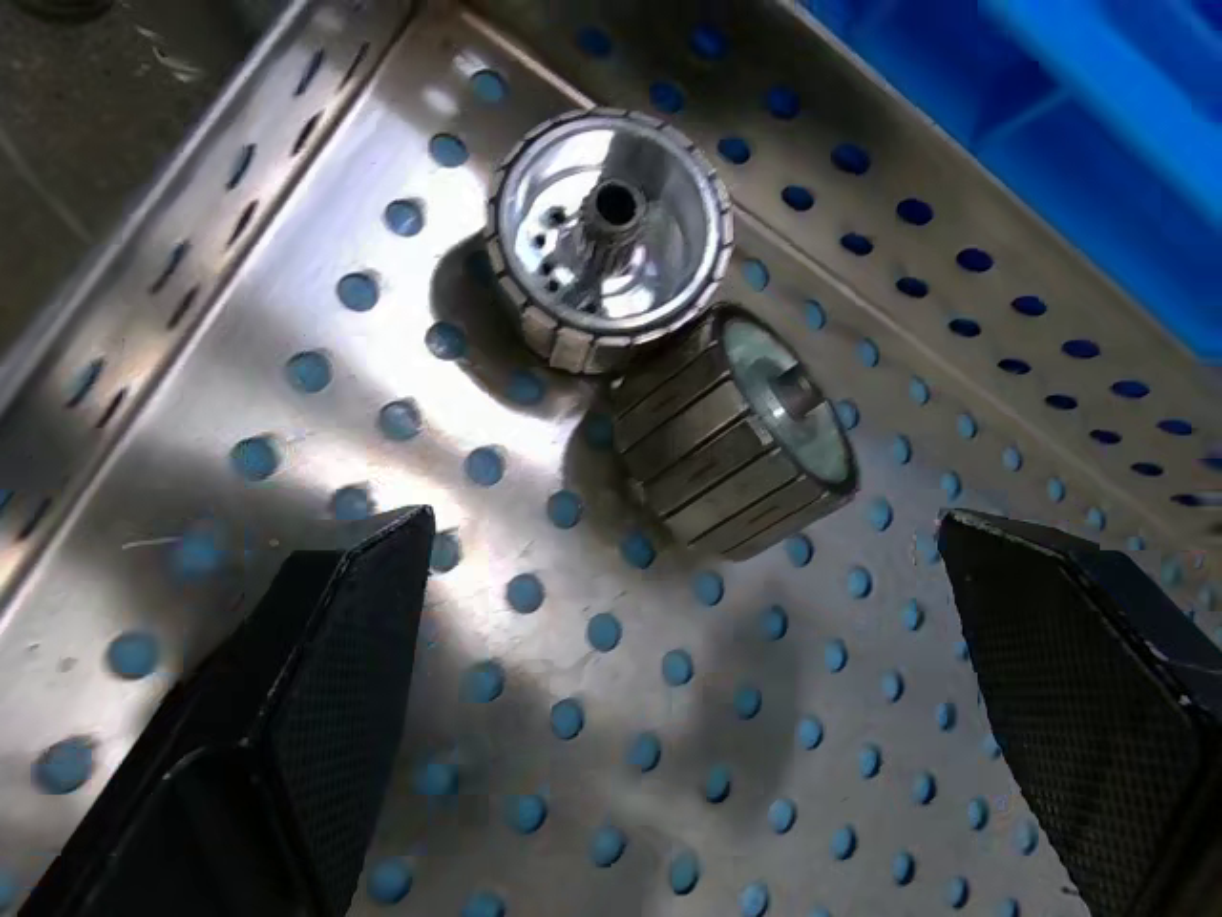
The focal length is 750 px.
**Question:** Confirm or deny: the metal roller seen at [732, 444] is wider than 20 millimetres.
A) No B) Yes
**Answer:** B

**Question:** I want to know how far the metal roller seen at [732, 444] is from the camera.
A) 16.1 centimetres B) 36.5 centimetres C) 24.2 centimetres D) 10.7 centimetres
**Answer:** D

